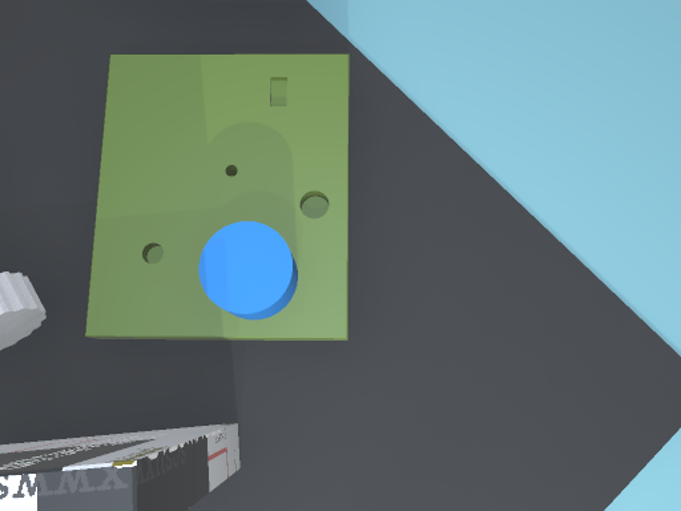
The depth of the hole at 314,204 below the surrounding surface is 1 cm.
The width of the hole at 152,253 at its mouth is 1 cm.
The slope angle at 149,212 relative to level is 0 degrees.
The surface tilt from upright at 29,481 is 89 degrees.
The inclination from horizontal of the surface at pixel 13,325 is 90 degrees.
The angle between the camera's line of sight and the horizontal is 78 degrees.
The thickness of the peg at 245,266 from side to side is 4 cm.
